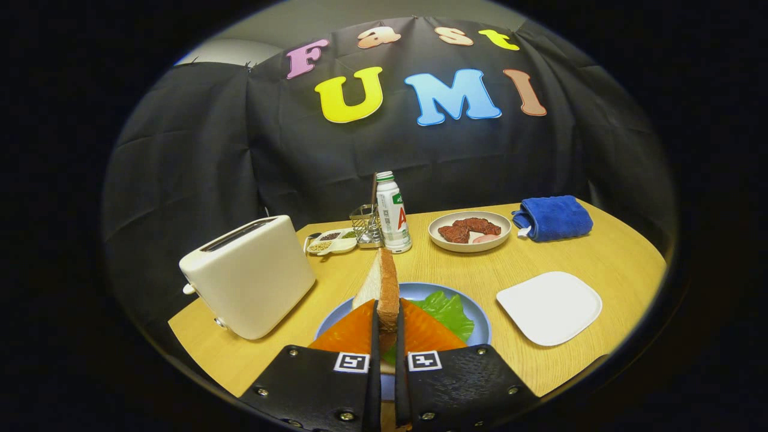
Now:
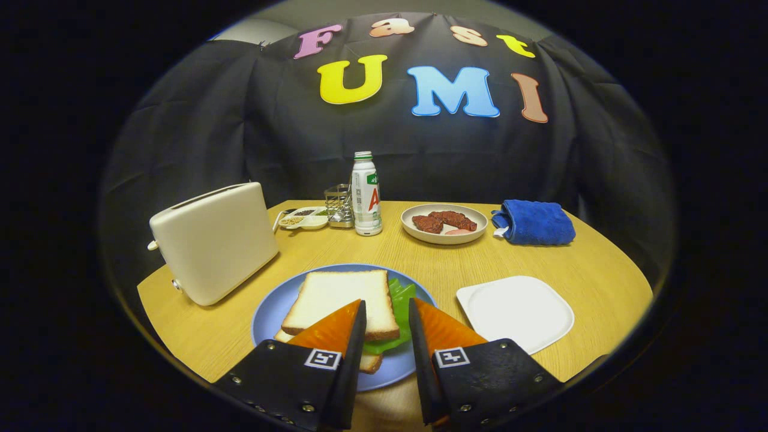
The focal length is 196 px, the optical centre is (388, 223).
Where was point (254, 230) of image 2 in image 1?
[290, 262]
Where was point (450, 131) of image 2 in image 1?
[457, 137]
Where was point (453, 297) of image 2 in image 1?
[494, 301]
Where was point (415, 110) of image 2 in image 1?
[420, 120]
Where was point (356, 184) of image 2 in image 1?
[382, 205]
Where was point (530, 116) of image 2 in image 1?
[529, 110]
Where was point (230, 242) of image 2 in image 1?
[270, 276]
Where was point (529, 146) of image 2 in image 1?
[534, 140]
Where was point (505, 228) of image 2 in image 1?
[528, 227]
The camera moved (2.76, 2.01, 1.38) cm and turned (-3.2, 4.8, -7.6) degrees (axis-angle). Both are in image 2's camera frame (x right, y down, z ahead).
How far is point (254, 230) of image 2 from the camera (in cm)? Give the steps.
In image 1: (290, 262)
Lens distortion: too large to triangulate
Estimated depth ≈ 27.3 cm
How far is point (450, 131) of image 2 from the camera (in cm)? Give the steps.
In image 1: (457, 137)
Lens distortion: too large to triangulate
Estimated depth ≈ 65.5 cm
